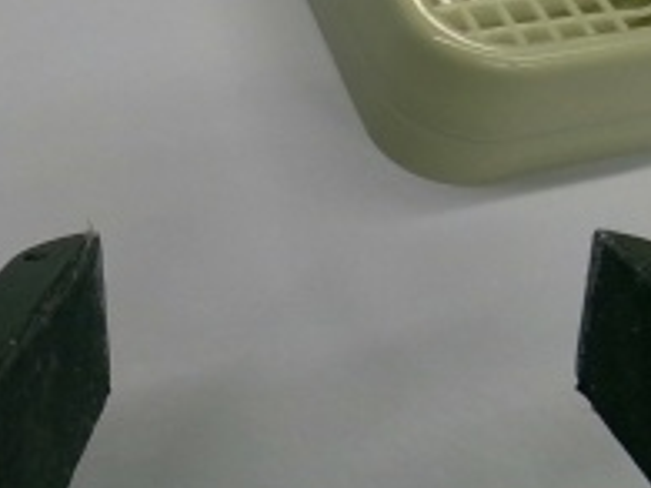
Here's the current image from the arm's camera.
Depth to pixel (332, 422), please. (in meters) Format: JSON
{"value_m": 0.129}
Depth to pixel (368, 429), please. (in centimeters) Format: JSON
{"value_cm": 12.9}
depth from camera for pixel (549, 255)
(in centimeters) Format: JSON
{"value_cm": 15.4}
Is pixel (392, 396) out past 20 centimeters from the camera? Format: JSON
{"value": false}
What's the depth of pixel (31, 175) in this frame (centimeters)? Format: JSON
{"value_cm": 14.9}
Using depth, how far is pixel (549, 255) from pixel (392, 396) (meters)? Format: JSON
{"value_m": 0.047}
